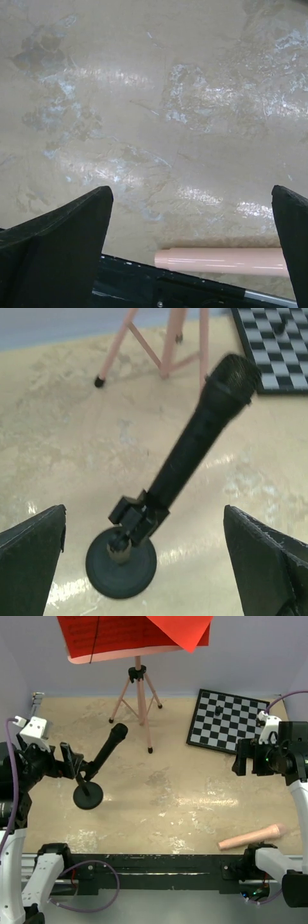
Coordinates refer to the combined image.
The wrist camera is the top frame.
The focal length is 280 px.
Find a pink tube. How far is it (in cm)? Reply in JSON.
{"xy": [217, 259], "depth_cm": 37.1}
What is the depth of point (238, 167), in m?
0.371
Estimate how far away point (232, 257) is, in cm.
36.9
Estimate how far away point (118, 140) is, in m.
0.391
